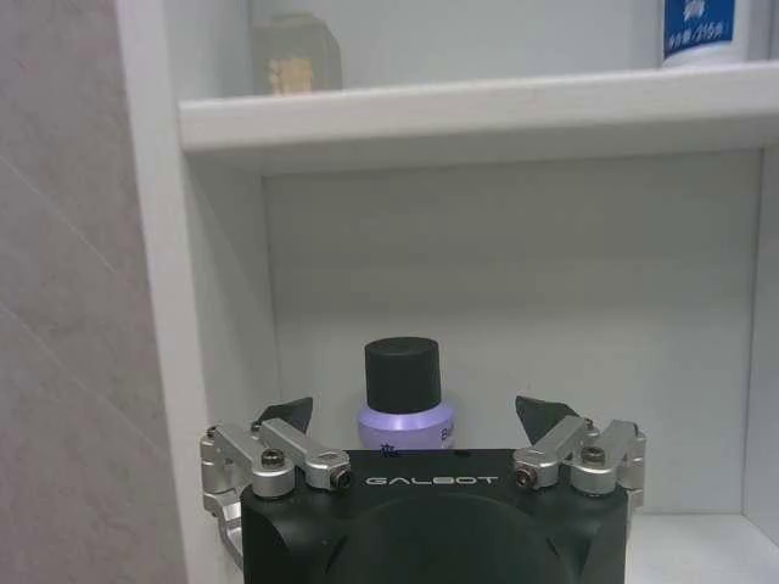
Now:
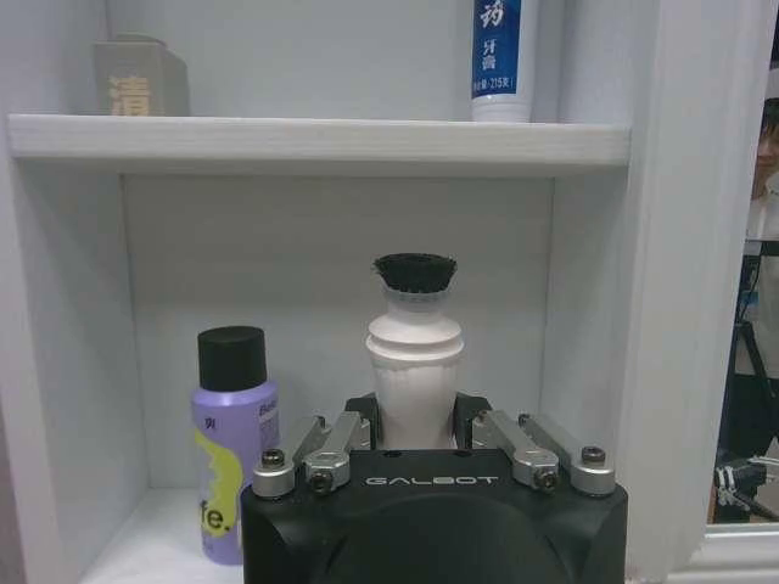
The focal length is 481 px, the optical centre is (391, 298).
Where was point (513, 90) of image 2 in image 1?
[728, 38]
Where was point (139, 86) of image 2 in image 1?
[300, 69]
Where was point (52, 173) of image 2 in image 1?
[212, 170]
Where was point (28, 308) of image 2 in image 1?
[195, 318]
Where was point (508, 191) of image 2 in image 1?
[702, 170]
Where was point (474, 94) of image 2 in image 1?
[668, 52]
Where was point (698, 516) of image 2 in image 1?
out of view
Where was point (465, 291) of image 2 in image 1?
[650, 292]
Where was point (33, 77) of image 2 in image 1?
[197, 66]
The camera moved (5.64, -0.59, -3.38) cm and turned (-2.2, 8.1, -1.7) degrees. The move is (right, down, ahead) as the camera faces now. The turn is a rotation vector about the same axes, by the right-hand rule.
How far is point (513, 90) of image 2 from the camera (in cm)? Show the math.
Same point in image 1: (728, 38)
Lens distortion: small
Corrected for the turn = (728, 38) rotated by (2.2, -8.1, 1.7) degrees = (648, 45)
Shift in x = 648 - 513 = 135 px
Pixels from centre = 648 - 391 = 257 px
Depth = (focal length · move right - pixels from centre · move ahead) / shift = (481 · 5.64 - 257 · (-3.38)) / 135 = (2712.84 - (-868.66)) / 135 = 3581.5 / 135 = 26.5 cm
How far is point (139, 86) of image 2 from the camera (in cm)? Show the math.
Same point in image 1: (300, 69)
Lens distortion: small
Corrected for the turn = (300, 69) rotated by (2.2, -8.1, 1.7) degrees = (232, 33)
Shift in x = 232 - 139 = 93 px
Pixels from centre = 232 - 391 = -159 px
Depth = (focal length · move right - pixels from centre · move ahead) / shift = (481 · 5.64 - (-159) · (-3.38)) / 93 = (2712.84 - 537.42) / 93 = 2175.42 / 93 = 23.4 cm
